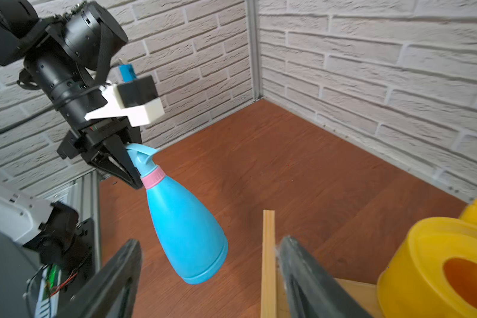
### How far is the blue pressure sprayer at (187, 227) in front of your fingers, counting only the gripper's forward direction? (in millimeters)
119 mm or so.

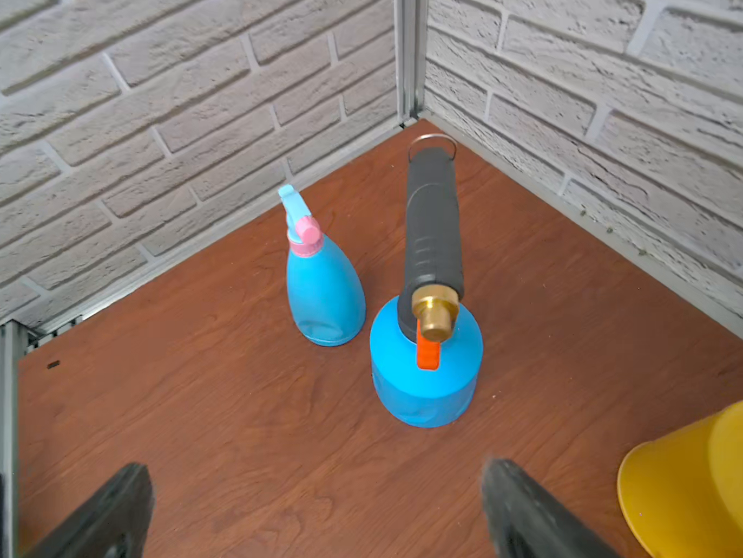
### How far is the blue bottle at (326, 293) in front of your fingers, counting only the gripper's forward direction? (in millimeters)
249 mm or so.

